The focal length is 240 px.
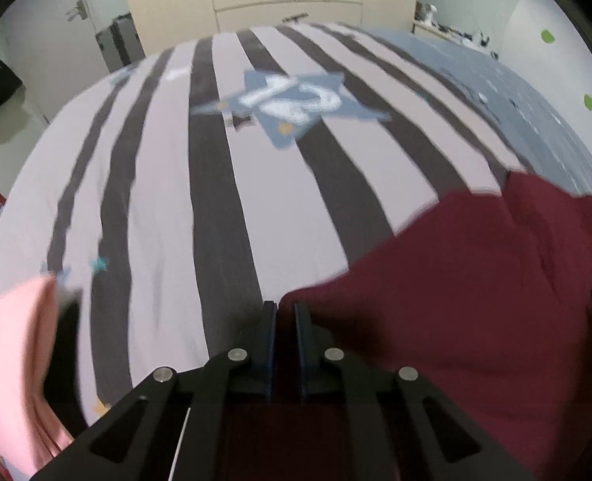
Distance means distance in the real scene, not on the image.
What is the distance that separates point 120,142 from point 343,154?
0.934 feet

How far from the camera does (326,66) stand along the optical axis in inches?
12.03

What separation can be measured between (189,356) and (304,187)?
158 mm

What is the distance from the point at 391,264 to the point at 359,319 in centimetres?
4.6

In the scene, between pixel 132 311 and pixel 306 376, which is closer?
pixel 306 376

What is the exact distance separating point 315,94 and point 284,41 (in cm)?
25.0

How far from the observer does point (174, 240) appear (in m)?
0.178

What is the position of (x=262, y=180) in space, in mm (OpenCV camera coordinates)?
(-28, -52, 202)

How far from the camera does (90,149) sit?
0.243 metres

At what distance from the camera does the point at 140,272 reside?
0.165m

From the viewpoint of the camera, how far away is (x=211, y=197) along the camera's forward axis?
19.5 centimetres

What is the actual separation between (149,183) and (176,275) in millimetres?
108

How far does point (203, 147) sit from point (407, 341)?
25.0 cm

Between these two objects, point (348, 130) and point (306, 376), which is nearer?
point (306, 376)

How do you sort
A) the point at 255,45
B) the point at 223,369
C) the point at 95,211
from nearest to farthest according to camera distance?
the point at 223,369 → the point at 95,211 → the point at 255,45

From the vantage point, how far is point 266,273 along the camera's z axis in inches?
6.51

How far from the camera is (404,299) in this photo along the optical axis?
0.151 metres

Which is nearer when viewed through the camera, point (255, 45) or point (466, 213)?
point (466, 213)

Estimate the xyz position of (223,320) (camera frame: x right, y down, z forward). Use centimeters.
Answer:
(-4.9, 5.4, 15.1)

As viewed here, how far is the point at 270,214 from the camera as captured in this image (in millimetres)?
187

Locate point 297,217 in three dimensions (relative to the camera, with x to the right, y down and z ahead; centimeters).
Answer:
(0.1, -1.7, 18.5)

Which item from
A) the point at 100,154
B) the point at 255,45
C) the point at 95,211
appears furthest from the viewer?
the point at 255,45

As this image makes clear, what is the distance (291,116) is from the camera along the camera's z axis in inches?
9.52
